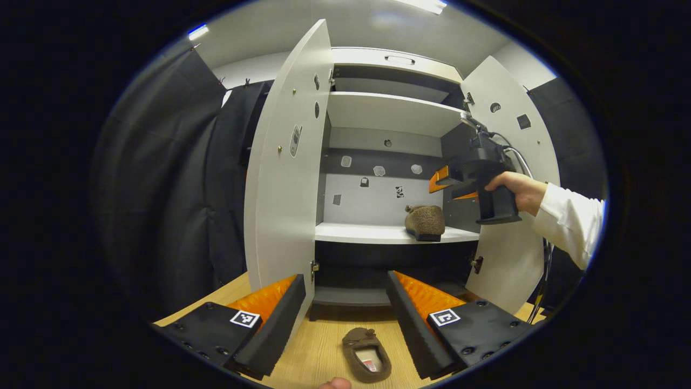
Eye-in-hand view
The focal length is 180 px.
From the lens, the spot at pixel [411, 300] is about 9.5 cm away.
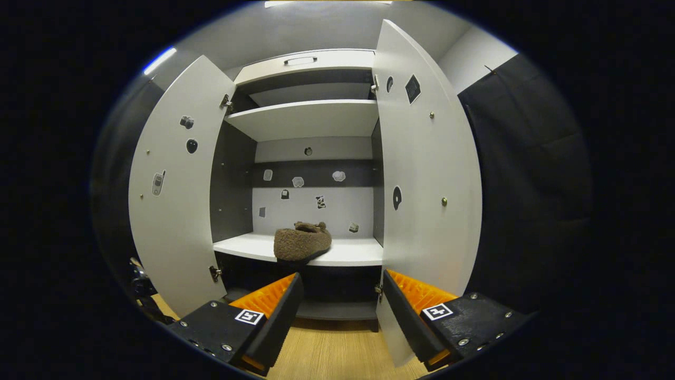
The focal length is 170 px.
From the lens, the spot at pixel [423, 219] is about 17.3 cm away.
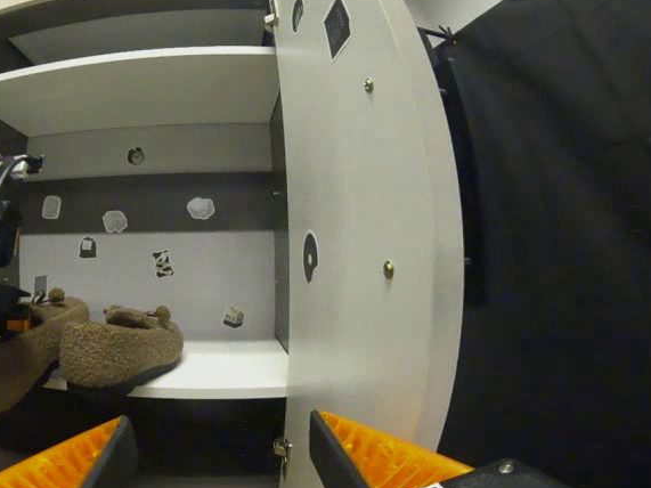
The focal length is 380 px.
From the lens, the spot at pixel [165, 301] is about 60.2 cm away.
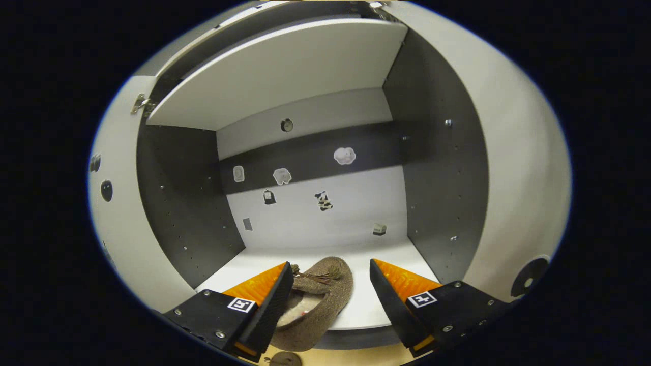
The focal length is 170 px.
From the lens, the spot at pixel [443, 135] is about 14.8 cm away.
